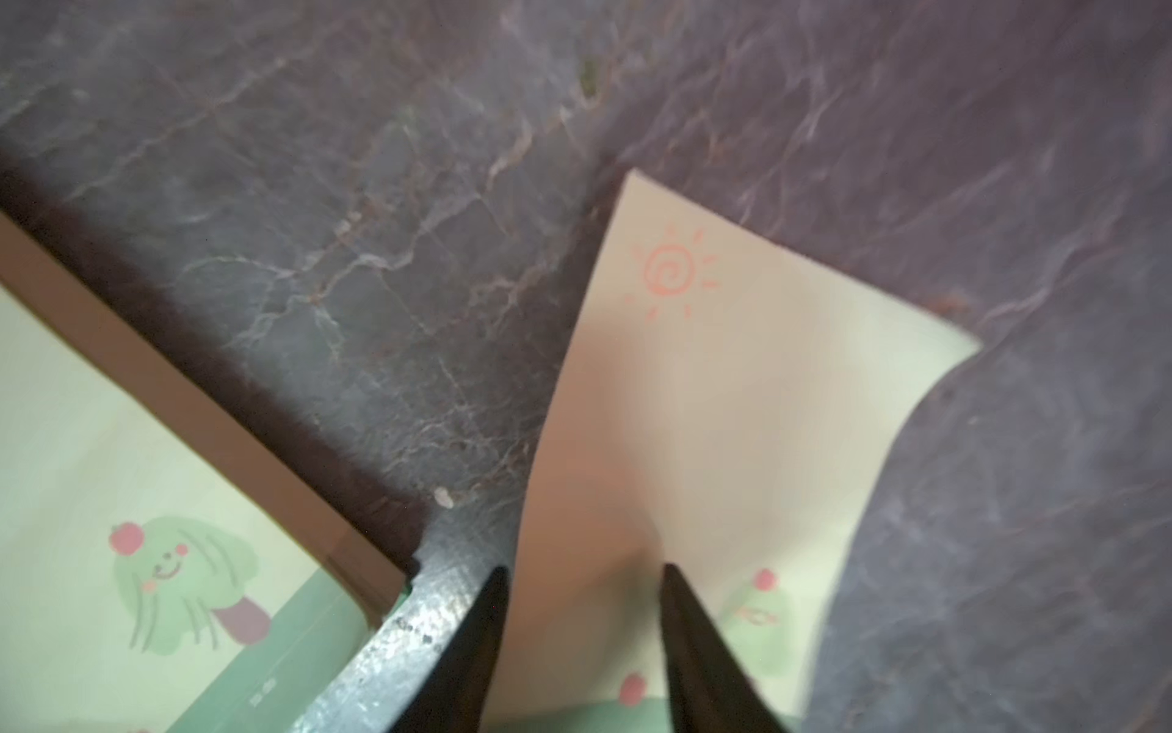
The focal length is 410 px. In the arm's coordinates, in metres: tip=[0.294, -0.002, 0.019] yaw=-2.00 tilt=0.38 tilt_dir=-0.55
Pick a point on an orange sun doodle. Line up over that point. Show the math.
Orange sun doodle: pixel (673, 278)
Going straight down, the gripper lands at: (579, 582)
Offset right in the image ≈ 0.022 m
Offset up in the image ≈ 0.068 m
Image right, in the arm's axes = (cos(yaw), sin(yaw)) = (cos(-2.00), sin(-2.00)) = (-0.416, -0.909)
Image up, in the arm's axes = (-sin(yaw), cos(yaw)) = (0.909, -0.416)
Move = offset right * image right + offset up * image up = 0.022 * (-0.416, -0.909) + 0.068 * (0.909, -0.416) = (0.053, -0.048) m
New position = tip + move = (0.294, -0.002) + (0.053, -0.048) = (0.347, -0.050) m
Length of the move = sqrt(0.053^2 + (-0.048)^2) = 0.072 m
Lined up already (within 0.02 m)? 0.072 >= 0.02, so no
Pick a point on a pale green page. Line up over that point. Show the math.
Pale green page: pixel (746, 377)
Going straight down, the gripper lands at: (579, 582)
Offset right in the image ≈ 0.040 m
Offset up in the image ≈ 0.047 m
Image right, in the arm's axes = (cos(yaw), sin(yaw)) = (cos(-2.00), sin(-2.00)) = (-0.416, -0.909)
Image up, in the arm's axes = (-sin(yaw), cos(yaw)) = (0.909, -0.416)
Move = offset right * image right + offset up * image up = 0.040 * (-0.416, -0.909) + 0.047 * (0.909, -0.416) = (0.026, -0.056) m
New position = tip + move = (0.294, -0.002) + (0.026, -0.056) = (0.320, -0.058) m
Length of the move = sqrt(0.026^2 + (-0.056)^2) = 0.062 m
Lined up already (within 0.02 m)? 0.062 >= 0.02, so no
